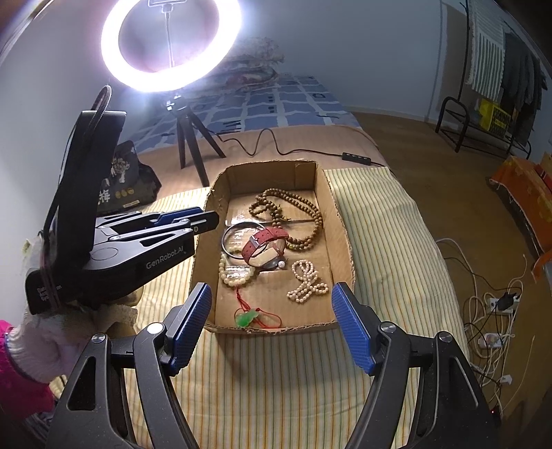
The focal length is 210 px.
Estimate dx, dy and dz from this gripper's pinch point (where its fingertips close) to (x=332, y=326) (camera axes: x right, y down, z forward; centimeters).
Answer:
(6.5, 6.8, 7.7)

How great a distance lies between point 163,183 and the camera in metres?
0.465

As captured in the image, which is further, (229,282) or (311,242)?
(311,242)

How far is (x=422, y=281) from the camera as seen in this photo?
0.819 feet

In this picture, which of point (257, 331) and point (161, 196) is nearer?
point (257, 331)

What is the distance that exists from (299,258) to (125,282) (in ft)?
0.778

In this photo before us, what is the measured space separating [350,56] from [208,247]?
1.715 metres

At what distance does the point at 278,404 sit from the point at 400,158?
1.294m

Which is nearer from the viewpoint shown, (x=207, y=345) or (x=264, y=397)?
(x=264, y=397)

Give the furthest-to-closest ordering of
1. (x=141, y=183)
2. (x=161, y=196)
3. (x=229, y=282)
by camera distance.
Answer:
(x=161, y=196)
(x=141, y=183)
(x=229, y=282)

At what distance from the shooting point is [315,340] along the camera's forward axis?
22.4 cm

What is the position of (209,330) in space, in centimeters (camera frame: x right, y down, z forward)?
(-7.0, 11.2, 21.1)

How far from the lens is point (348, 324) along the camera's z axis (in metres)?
0.087

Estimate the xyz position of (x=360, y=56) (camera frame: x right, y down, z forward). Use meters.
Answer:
(0.675, -1.313, 1.109)

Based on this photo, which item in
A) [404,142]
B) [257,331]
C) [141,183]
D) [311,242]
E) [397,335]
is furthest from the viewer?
[404,142]

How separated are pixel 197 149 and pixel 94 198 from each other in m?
0.363

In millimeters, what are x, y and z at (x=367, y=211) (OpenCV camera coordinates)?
(164, -31, 335)

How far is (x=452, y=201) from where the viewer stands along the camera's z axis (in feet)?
2.596

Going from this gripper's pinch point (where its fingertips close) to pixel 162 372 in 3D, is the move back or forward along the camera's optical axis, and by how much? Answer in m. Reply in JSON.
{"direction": "back", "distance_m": 0.076}

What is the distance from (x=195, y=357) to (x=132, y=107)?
1.168 metres

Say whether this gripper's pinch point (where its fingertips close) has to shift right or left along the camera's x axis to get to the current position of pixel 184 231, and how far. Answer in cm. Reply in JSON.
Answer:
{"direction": "left", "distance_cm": 5.7}

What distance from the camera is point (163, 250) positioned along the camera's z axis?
0.108m

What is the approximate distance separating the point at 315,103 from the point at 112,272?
925 mm

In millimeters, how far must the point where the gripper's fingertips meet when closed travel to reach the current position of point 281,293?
140

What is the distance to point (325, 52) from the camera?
1.123m

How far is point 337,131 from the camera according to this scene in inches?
21.68

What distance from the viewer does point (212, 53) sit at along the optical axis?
0.271m
